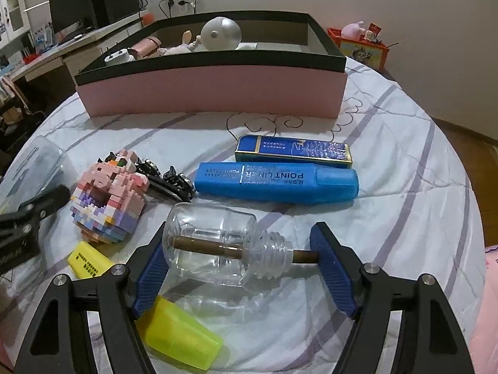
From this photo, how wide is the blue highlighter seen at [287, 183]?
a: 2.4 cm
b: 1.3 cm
a
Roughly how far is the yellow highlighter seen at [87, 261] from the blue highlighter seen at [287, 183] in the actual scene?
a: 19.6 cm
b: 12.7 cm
b
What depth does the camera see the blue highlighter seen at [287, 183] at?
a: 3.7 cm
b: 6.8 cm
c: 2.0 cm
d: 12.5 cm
d
